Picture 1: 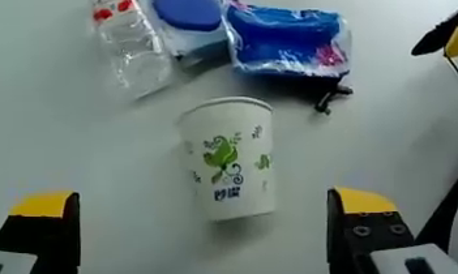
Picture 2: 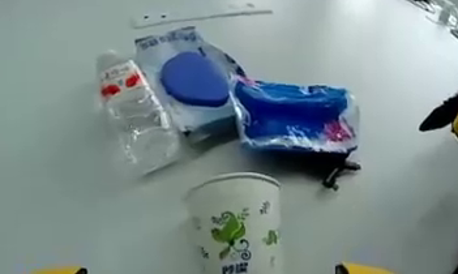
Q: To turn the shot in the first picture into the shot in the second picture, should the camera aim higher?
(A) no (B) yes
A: B
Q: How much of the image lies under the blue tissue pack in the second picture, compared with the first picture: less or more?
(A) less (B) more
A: A
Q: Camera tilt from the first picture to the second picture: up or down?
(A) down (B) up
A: B
